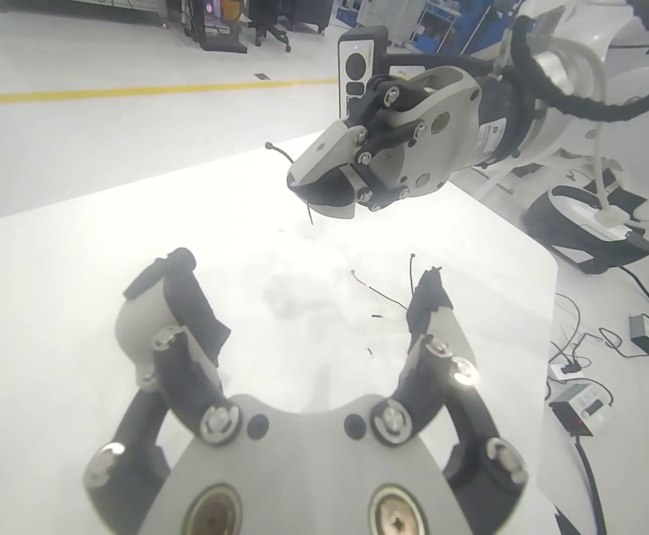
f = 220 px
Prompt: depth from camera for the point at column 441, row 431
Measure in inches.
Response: 9.5 in

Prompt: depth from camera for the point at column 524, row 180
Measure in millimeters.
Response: 2423 mm

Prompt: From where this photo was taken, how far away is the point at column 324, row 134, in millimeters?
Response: 143 mm

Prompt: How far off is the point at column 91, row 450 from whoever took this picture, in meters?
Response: 0.171 m

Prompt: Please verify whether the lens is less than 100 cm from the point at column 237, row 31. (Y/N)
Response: N

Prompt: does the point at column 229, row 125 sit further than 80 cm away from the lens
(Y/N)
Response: Y

